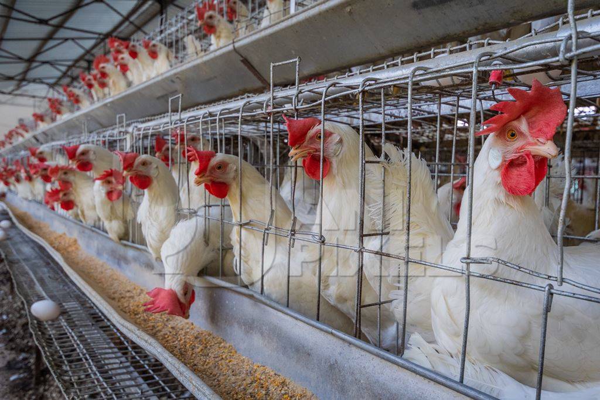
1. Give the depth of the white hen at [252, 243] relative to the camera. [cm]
The white hen at [252, 243] sits about 78.3 centimeters away.
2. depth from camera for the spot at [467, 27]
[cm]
I'd say 77.1 centimeters.
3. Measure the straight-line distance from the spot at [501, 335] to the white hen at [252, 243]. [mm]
Best guess: 406 millimeters.
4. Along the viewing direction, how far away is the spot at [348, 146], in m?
Roughly 0.683 meters from the viewpoint.
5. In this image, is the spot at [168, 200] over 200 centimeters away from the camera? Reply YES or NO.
NO.
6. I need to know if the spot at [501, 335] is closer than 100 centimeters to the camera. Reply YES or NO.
YES.
